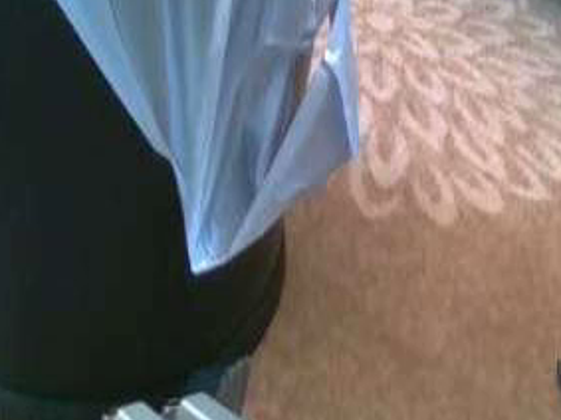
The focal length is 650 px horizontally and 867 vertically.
Query: Please give distance of the point at (391, 179) from the point at (290, 222). (in centimeters) Digits only.
Result: 9.4
Query: Measure the point at (272, 191) to the point at (56, 282), straight line. (in centimeters) Digits only.
Result: 10.1
Query: Estimate the camera's range to the point at (391, 179). (in centimeters) Digits only.
Result: 50.5
Query: Estimate the distance that separates the point at (133, 254) and the point at (330, 8). (in centimeters) Digits only.
Result: 11.7
Query: farther from camera: the point at (290, 222) or the point at (330, 8)?
Result: point at (290, 222)
Query: Guess how far the point at (310, 20) is from the lens. (in centimeters) Digits only.
Result: 25.8
